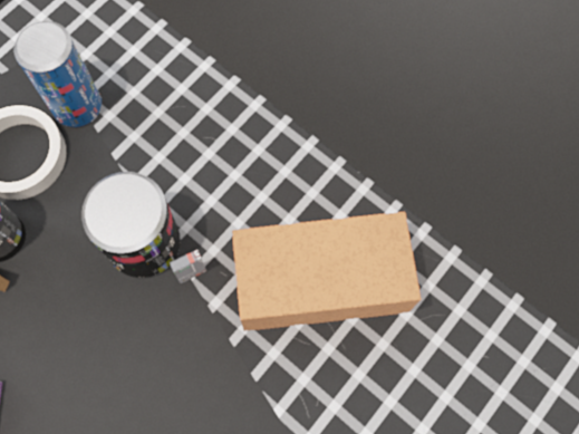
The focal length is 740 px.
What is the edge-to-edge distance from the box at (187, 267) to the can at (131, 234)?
roughly 0.4 inches

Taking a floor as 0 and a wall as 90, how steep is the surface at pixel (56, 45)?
roughly 0°

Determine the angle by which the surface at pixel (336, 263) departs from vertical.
roughly 90°

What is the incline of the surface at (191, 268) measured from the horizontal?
roughly 89°

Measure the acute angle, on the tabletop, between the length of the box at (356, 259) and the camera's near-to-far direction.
roughly 80°

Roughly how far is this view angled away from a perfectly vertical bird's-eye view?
roughly 17°

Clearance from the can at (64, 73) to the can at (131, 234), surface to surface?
roughly 4.3 inches

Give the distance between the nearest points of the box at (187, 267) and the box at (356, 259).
roughly 1.2 inches

